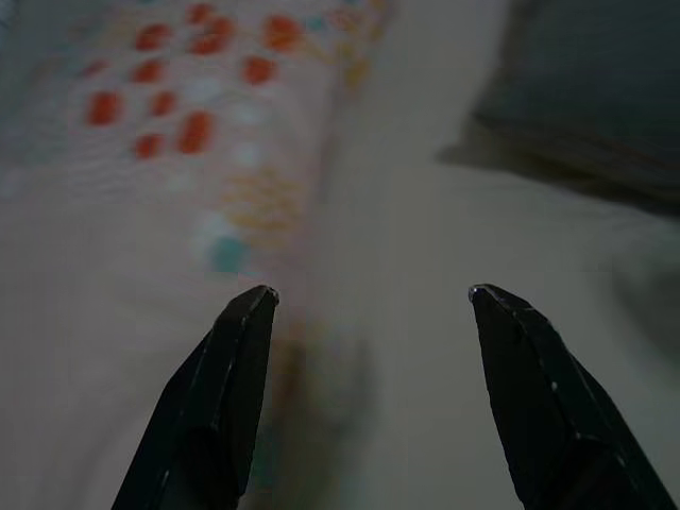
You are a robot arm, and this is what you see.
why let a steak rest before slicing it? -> Resting helps the meat hold on to its juices, so less runs out when you cut it.
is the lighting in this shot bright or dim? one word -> Dim
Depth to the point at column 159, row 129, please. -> 30.3 centimetres
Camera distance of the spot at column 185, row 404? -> 7.0 centimetres
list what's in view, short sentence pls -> A pale fabric item with orange, yellow and teal prints, a dark grey cushion-like item, a pale surface and two black gripper fingers.
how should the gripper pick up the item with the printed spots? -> It looks like soft fabric, so pinch a fold or edge gently and lift slowly.
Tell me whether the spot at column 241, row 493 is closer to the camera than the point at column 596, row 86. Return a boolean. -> true
